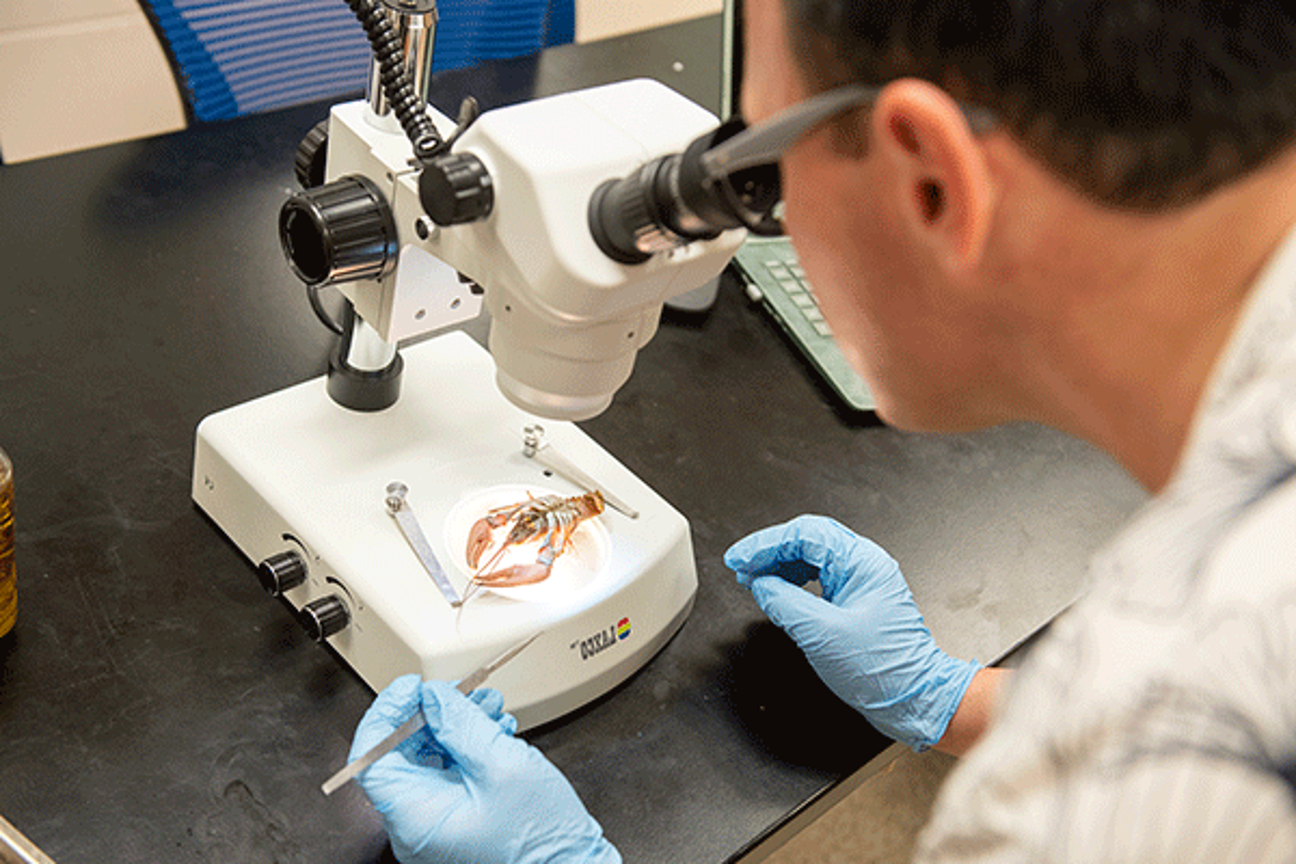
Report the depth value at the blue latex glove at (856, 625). 102.5 cm.
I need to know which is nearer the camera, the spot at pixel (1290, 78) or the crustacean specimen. The spot at pixel (1290, 78).
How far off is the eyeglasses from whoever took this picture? 70.8 cm.
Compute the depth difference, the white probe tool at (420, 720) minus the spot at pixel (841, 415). -29.5 cm.
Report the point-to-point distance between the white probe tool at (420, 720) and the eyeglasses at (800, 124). 39.3 cm.
